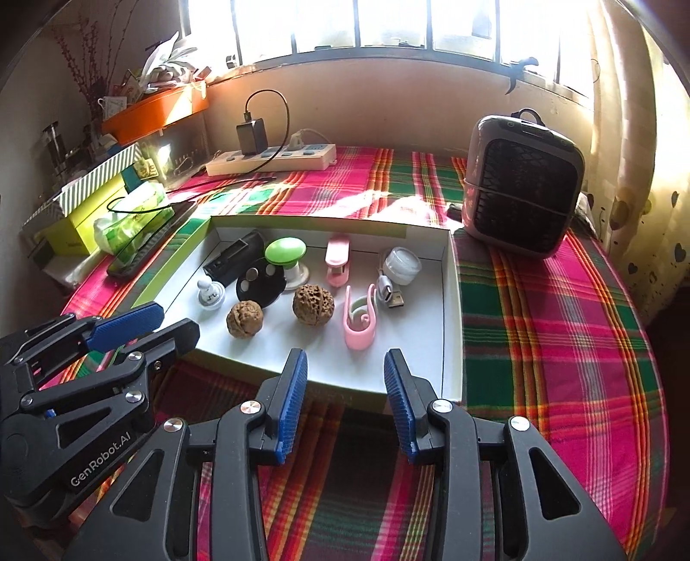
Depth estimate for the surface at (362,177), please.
The camera is separated from the surface at (362,177) by 37.1 centimeters.
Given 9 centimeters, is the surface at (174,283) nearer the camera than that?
no
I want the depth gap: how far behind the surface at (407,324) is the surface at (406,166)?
The surface at (406,166) is farther from the camera than the surface at (407,324) by 21.6 centimeters.
